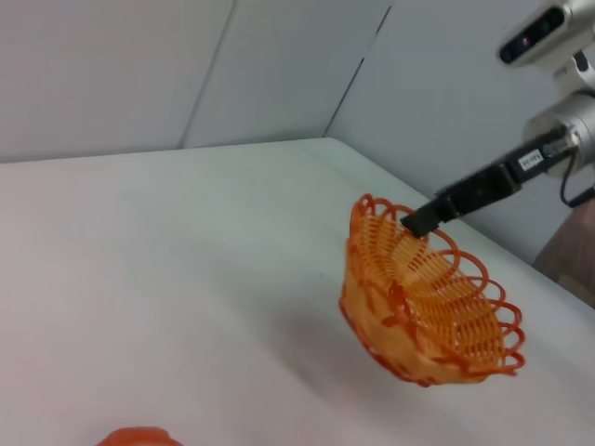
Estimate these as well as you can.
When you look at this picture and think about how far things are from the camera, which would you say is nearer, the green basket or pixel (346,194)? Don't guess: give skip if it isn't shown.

skip

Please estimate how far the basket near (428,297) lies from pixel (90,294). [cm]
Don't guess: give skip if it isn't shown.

24.3 centimetres.

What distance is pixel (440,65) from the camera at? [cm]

85.8 centimetres.

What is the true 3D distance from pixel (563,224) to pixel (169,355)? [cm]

66.1 centimetres.

